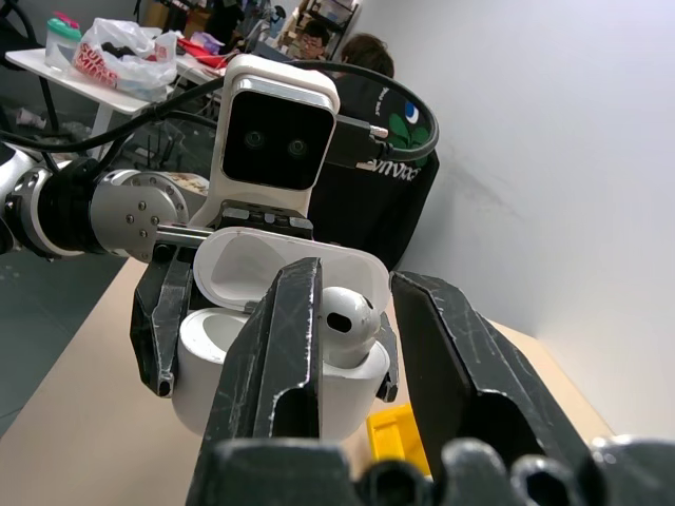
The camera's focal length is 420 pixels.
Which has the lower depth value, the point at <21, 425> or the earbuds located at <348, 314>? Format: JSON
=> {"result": "earbuds located at <348, 314>"}
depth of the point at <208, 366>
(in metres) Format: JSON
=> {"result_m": 0.094}
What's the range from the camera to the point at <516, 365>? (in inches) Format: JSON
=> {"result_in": 2.6}
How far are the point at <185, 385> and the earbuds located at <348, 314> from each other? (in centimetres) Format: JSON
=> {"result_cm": 4.3}
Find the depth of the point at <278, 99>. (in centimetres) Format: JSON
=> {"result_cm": 15.6}
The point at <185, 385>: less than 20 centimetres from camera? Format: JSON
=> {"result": true}
